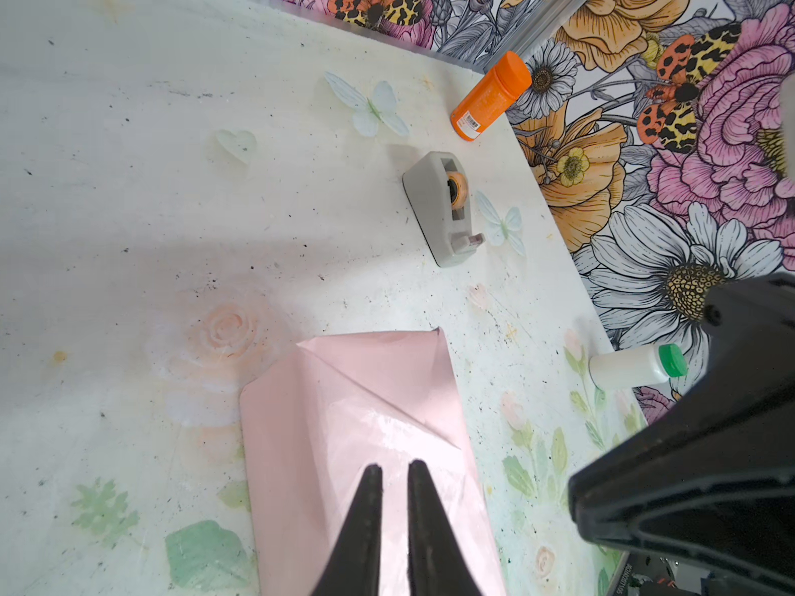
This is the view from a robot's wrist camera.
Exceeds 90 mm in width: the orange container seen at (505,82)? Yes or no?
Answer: no
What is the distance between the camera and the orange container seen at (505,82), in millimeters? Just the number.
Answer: 450
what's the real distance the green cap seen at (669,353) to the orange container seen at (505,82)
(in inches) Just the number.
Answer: 15.5
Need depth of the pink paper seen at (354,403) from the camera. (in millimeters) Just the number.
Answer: 138
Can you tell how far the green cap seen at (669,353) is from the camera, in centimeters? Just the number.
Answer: 43.8
